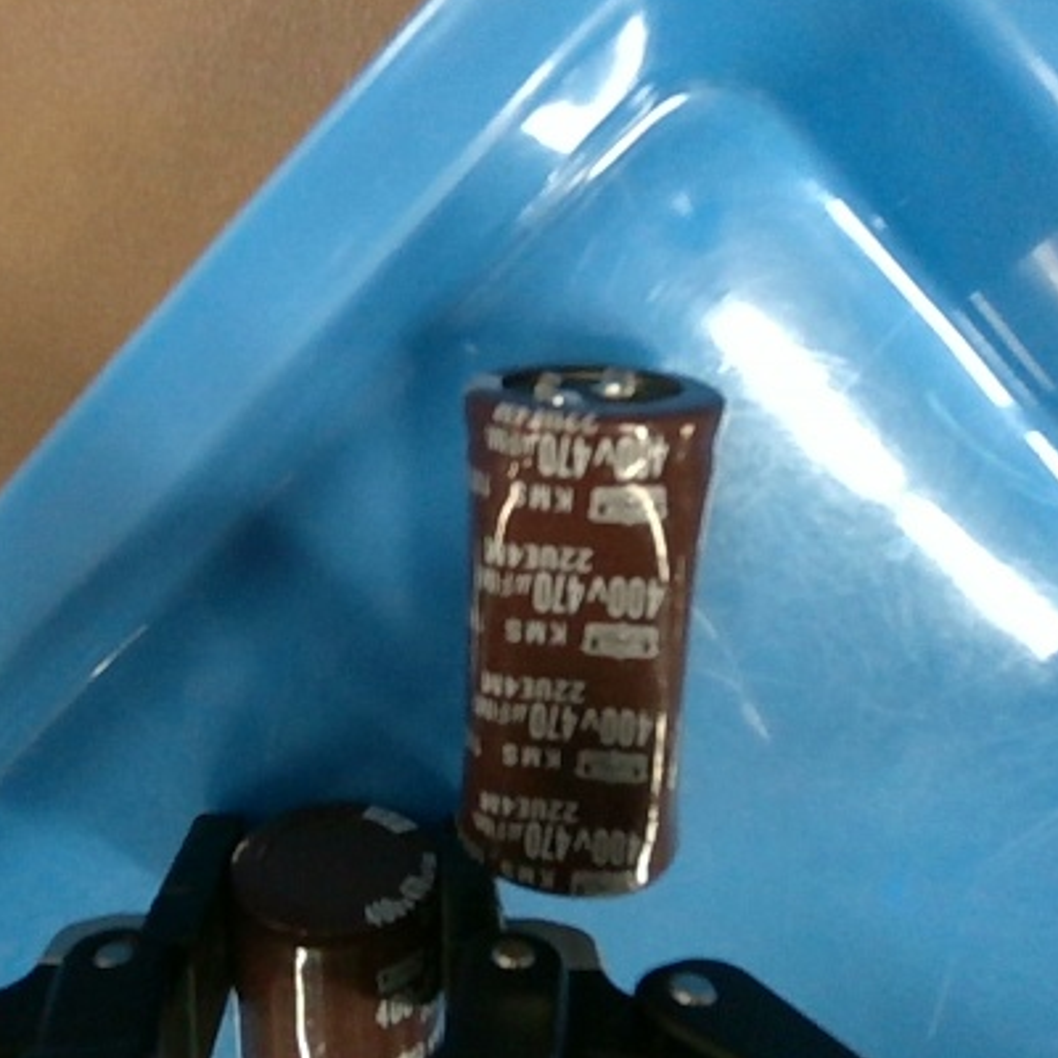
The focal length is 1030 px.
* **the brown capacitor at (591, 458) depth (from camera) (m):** 0.11
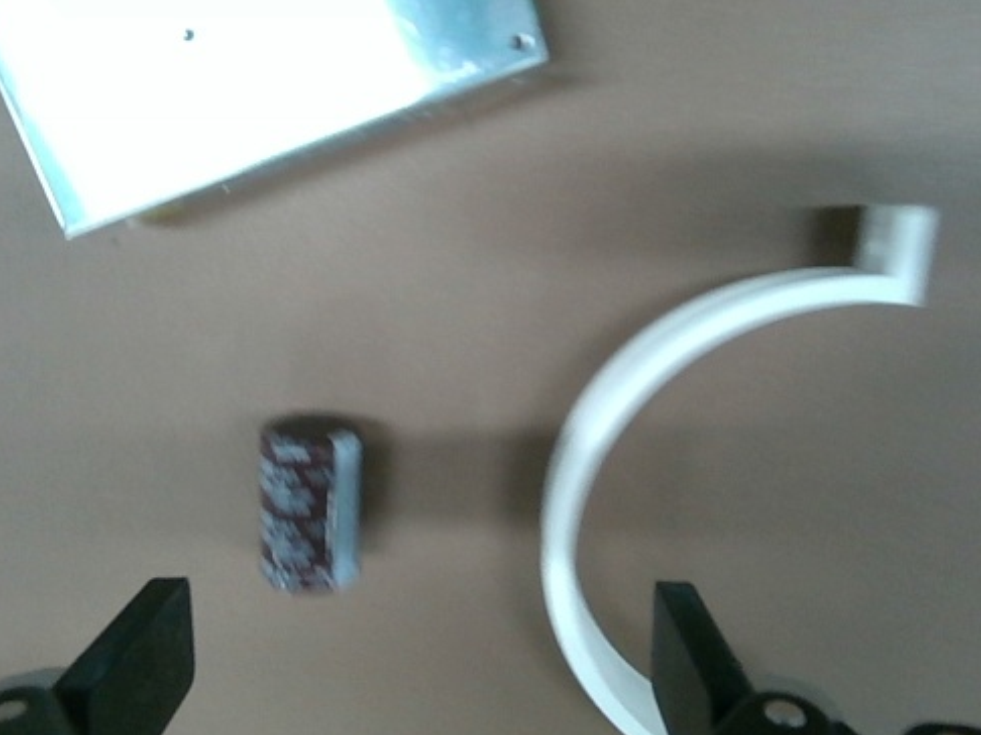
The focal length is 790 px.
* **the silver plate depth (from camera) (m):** 0.18
